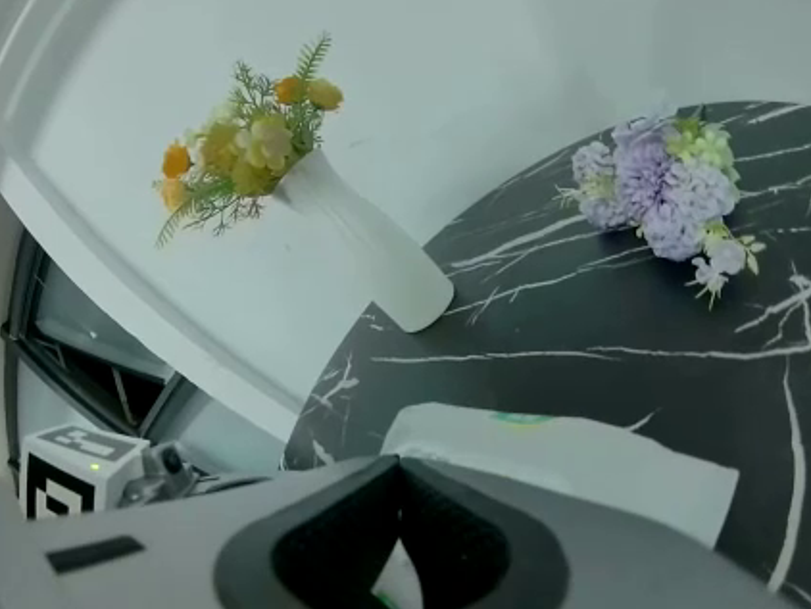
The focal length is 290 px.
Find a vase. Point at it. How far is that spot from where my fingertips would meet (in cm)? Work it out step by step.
Where the fingertips would meet: pixel (394, 456), depth: about 10.7 cm
Vase: pixel (396, 275), depth: about 32.9 cm
Ahead = object depth - fingertip depth = 32.9 - 10.7 = 22.2 cm
Right of the fingertips: about -1.1 cm
Down from the fingertips: about -10.5 cm
Distance = sqrt(ahead^2 + right^2 + down^2) = sqrt(22.2^2 + (-1.1)^2 + (-10.5)^2) = 24.6 cm
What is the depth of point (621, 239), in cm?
22.3
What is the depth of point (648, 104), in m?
0.320
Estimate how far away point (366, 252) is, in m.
0.314
